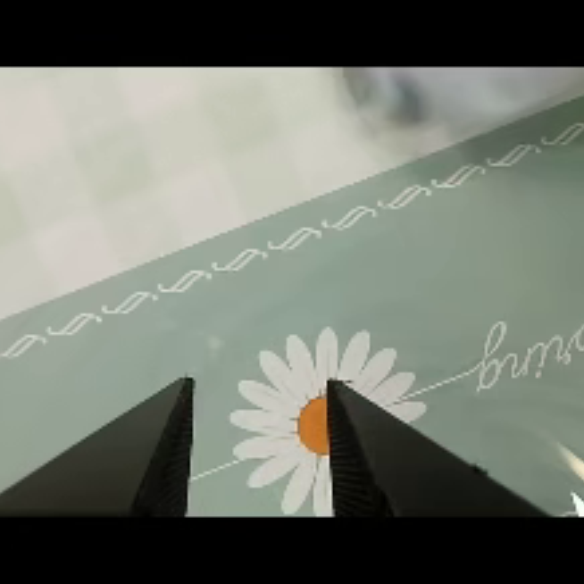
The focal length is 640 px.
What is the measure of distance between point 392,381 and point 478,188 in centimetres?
12.9

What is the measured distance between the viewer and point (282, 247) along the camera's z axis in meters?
0.39

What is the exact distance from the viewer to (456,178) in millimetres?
393

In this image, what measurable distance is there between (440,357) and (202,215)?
17.0 centimetres

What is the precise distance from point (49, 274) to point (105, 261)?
0.111 feet

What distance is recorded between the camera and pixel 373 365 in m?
0.40

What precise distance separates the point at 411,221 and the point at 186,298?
0.14m

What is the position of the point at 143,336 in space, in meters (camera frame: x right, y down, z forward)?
(-0.089, 0.027, 0.383)

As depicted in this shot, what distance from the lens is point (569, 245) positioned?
1.322ft

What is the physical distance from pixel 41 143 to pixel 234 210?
0.12 meters

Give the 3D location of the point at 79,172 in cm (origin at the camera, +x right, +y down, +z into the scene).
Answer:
(-12.4, -7.0, 37.2)

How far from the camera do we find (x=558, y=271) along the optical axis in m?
0.40

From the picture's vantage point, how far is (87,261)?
1.235 ft

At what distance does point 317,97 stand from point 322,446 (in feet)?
0.69

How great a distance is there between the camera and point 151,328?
0.38m

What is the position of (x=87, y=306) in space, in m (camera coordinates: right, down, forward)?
(-0.122, 0.009, 0.379)

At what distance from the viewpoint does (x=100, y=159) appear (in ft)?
1.22

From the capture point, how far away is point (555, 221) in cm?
40.1
